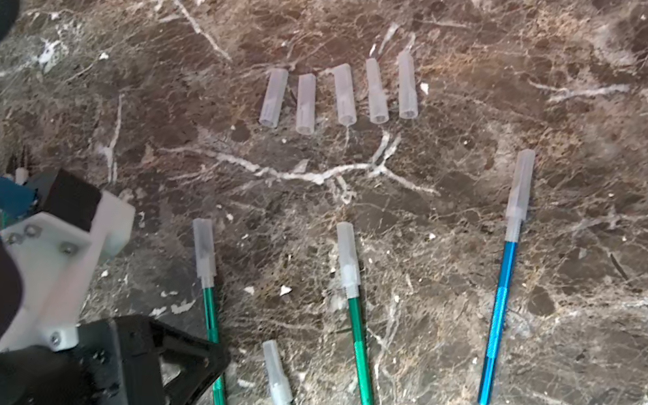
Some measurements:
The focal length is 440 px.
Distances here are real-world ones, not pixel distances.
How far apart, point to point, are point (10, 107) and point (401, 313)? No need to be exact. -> Straight line: 41 cm.
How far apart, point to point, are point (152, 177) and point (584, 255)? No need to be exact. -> Straight line: 33 cm.
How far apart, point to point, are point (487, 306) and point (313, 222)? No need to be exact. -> Straight line: 13 cm.
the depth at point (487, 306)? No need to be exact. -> 25 cm or so.
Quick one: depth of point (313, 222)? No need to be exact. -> The camera is 32 cm from point (313, 222).
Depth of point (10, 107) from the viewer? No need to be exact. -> Approximately 48 cm.
